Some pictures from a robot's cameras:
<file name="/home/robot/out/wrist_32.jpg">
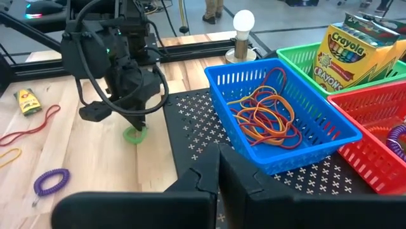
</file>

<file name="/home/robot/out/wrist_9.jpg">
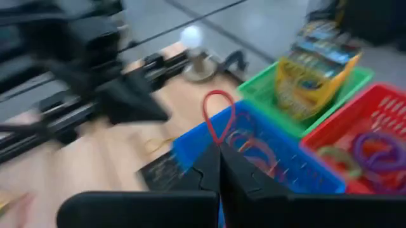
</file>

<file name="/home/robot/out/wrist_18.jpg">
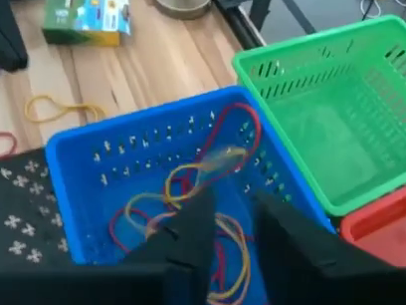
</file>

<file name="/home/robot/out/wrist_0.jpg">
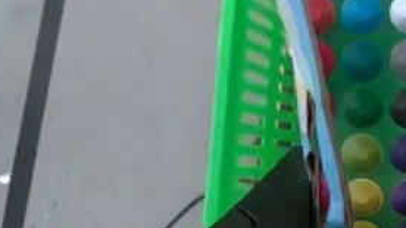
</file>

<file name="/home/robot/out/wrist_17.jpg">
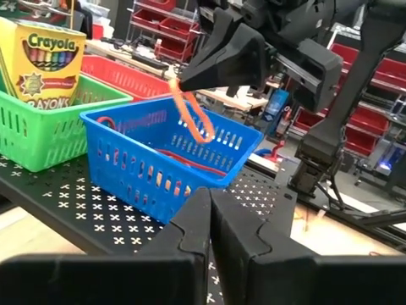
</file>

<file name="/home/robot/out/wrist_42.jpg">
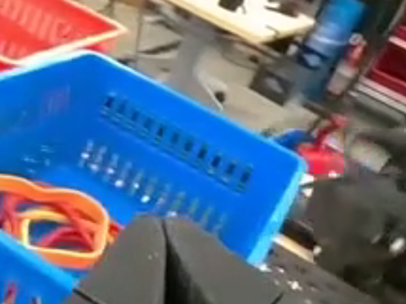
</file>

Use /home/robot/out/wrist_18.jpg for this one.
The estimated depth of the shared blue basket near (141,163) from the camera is twenty centimetres.
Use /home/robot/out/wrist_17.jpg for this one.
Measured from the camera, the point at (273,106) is three hundred sixty-four centimetres away.
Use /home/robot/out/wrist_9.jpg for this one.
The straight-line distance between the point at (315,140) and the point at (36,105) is seventy-eight centimetres.
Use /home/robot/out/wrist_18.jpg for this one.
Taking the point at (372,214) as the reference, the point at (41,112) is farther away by twenty-two centimetres.
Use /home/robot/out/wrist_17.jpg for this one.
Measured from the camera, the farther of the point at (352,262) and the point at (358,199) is the point at (358,199).
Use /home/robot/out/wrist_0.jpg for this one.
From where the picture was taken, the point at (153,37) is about one hundred thirty-eight centimetres away.
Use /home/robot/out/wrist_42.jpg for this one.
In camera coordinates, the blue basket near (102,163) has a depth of twenty-eight centimetres.
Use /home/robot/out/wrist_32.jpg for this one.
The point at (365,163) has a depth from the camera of twenty centimetres.
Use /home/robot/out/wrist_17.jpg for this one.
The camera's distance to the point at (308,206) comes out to sixty-one centimetres.
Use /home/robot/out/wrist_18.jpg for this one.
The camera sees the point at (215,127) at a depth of twenty centimetres.
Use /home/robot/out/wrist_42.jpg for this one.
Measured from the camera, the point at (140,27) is three hundred forty-six centimetres away.
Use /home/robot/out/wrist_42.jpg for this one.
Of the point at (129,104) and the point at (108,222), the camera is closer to the point at (108,222).
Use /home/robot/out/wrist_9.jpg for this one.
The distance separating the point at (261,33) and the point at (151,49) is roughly one hundred thirty centimetres.
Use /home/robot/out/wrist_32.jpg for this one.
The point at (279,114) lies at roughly twenty-seven centimetres from the camera.
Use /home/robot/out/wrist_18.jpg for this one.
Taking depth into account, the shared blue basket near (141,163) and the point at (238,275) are nine centimetres apart.
